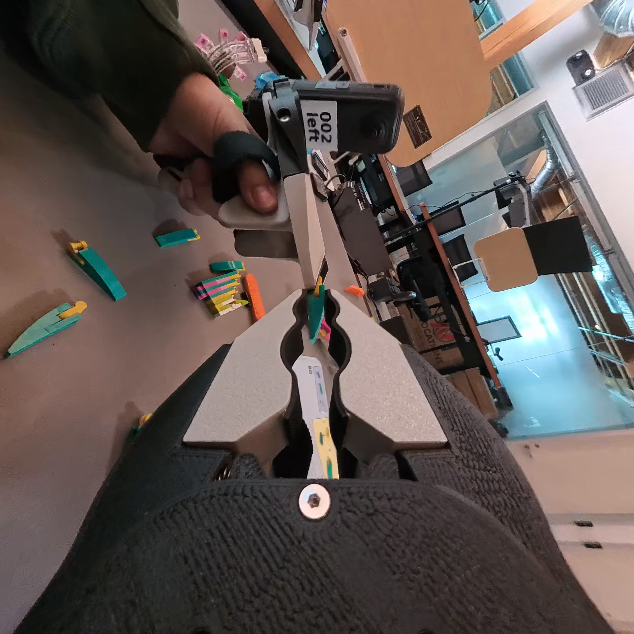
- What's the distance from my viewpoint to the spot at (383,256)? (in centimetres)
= 70
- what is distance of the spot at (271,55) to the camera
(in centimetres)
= 63
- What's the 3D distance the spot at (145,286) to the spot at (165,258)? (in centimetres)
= 3
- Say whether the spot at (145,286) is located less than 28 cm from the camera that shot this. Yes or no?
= Yes.
